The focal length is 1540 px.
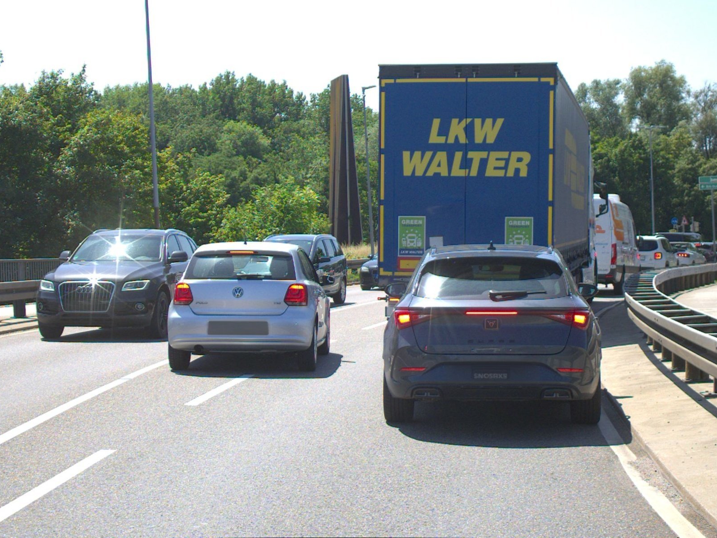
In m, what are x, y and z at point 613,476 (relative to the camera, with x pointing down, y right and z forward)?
(1.31, 1.62, 9.80)

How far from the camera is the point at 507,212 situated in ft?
72.3

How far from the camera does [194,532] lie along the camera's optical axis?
7.92 metres

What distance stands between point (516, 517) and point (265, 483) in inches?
69.5

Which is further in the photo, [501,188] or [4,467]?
[501,188]

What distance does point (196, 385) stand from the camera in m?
15.3

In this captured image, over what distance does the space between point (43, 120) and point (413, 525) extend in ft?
117

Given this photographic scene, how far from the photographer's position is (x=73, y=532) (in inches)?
309

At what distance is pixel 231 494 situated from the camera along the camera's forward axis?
911cm

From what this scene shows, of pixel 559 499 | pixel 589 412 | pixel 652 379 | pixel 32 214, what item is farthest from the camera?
pixel 32 214

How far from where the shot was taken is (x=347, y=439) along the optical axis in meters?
11.4

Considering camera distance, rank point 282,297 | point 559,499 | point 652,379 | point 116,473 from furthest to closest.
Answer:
point 282,297
point 652,379
point 116,473
point 559,499

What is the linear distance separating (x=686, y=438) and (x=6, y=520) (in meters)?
5.09

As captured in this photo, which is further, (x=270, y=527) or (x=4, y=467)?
(x=4, y=467)

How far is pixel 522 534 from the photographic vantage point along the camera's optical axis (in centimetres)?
790

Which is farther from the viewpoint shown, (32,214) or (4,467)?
(32,214)

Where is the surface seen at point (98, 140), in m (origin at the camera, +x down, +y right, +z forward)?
(-3.60, -7.36, 43.27)

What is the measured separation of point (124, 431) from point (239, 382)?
4194 millimetres

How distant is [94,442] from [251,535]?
12.1 ft

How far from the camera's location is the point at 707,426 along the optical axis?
11559 millimetres

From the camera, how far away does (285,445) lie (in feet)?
36.6

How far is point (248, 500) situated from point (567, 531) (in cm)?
197

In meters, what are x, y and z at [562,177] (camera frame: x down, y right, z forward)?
(-1.28, 2.86, 21.62)
